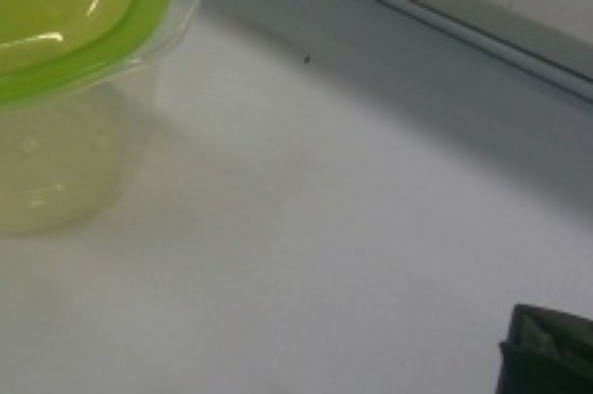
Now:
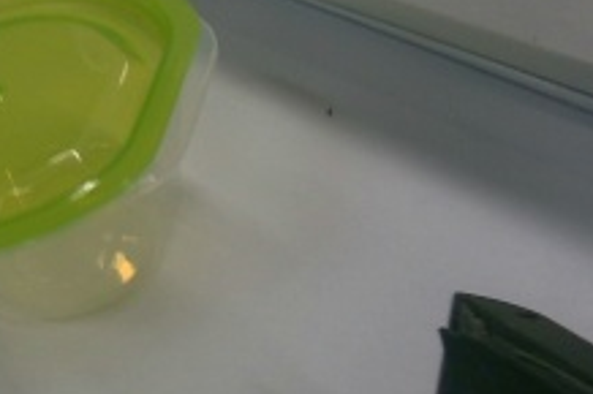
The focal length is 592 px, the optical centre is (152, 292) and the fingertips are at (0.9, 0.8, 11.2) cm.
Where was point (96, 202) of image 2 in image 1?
[74, 74]
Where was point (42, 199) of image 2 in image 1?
[12, 68]
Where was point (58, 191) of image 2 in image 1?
[32, 63]
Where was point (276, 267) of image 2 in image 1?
[249, 200]
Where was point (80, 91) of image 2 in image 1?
out of view
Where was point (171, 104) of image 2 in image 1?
out of view
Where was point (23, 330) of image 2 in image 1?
out of view
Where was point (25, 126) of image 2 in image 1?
out of view
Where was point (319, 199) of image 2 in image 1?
[296, 139]
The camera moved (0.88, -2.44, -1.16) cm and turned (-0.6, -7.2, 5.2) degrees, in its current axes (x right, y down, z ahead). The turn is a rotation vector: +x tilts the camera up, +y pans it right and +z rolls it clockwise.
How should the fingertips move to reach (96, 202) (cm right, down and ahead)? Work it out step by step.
In image 1: (74, 74)
Lens distortion: small
Without the rotation = (74, 74) rotated by (0.6, 7.2, -5.2) degrees = (129, 74)
Shift in y = 74 - 202 = -128 px
Pixels from centre = 74 - 292 = -218 px
Depth = (focal length * move down - pixels from centre * move ahead) / shift = (592 * (-2.44) - (-218) * (-1.16)) / (-128) = (-1444.48 - 252.88) / (-128) = -1697.36 / (-128) = 13.3 cm
Right of the camera = (x - centre x) * depth / focal length = (96 - 152) * 13.3 / 592 = -1.3 cm
Down from the camera = (y - centre y) * depth / focal length = (202 - 292) * 13.3 / 592 = -2.0 cm
From the fingertips = (right, down, depth) - fingertips = (-1.3, -2.0, 13.3) - (0.9, 0.8, 11.2) = (-2.2, -2.8, 2.1) cm
If I closed now, would that point be between the fingertips? no
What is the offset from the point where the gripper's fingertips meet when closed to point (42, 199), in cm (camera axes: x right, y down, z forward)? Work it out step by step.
In image 1: (12, 68)
Lens distortion: small
Without the rotation = (12, 68) rotated by (0.6, 7.2, -5.2) degrees = (69, 76)
Shift in y = 76 - 199 = -123 px
Pixels from centre = 76 - 292 = -216 px
Depth = (focal length * move down - pixels from centre * move ahead) / shift = (592 * (-2.44) - (-216) * (-1.16)) / (-123) = (-1444.48 - 250.56) / (-123) = -1695.04 / (-123) = 13.8 cm
Right of the camera = (x - centre x) * depth / focal length = (42 - 152) * 13.8 / 592 = -2.6 cm
Down from the camera = (y - centre y) * depth / focal length = (199 - 292) * 13.8 / 592 = -2.2 cm
From the fingertips = (right, down, depth) - fingertips = (-2.6, -2.2, 13.8) - (0.9, 0.8, 11.2) = (-3.5, -3.0, 2.6) cm
If I closed now, would that point be between the fingertips? no
